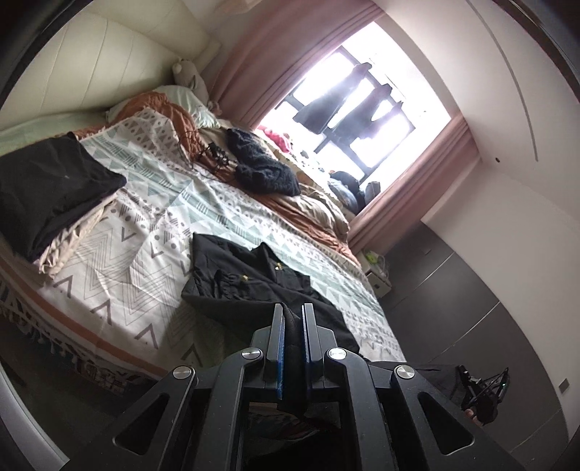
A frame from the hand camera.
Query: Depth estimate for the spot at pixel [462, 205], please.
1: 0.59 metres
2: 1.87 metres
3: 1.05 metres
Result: 2
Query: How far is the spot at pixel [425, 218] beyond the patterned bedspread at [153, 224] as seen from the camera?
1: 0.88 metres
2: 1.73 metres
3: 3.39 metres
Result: 2
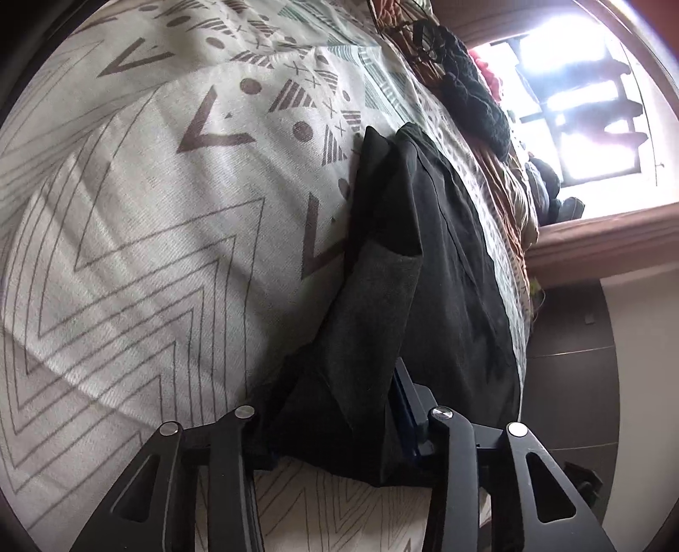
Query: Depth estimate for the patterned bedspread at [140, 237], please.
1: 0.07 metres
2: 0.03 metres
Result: 1
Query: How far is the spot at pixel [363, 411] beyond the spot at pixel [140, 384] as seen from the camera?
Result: 0.03 metres
